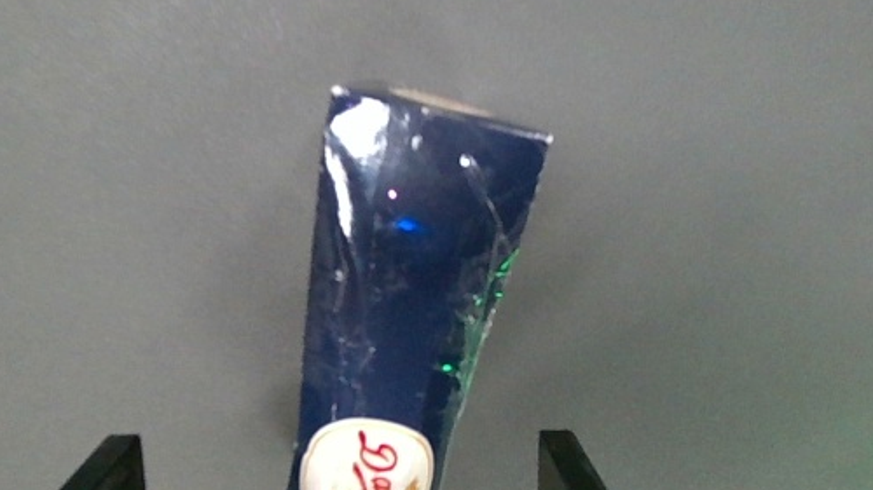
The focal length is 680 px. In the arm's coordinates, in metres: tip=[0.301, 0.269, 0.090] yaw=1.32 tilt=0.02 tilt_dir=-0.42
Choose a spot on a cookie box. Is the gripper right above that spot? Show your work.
Cookie box: at (409, 363)
Where the gripper would land: (335, 433)
Error right in the picture ≈ 0.017 m
Error up in the picture ≈ 0.021 m
Picture right, in the arm's axes = (cos(yaw), sin(yaw)) = (cos(1.32), sin(1.32)) = (0.248, 0.969)
Picture up, in the arm's axes = (-sin(yaw), cos(yaw)) = (-0.969, 0.248)
Move = error right × picture right + error up × picture up = 0.017 × (0.248, 0.969) + 0.021 × (-0.969, 0.248) = (-0.016, 0.022) m
Target = tip + move = (0.301, 0.269) + (-0.016, 0.022) = (0.285, 0.291) m
Length of the move = √((-0.016)² + 0.022²) = 0.027 m
Lined up (within 0.02 m)? 0.027 ≥ 0.02, so no
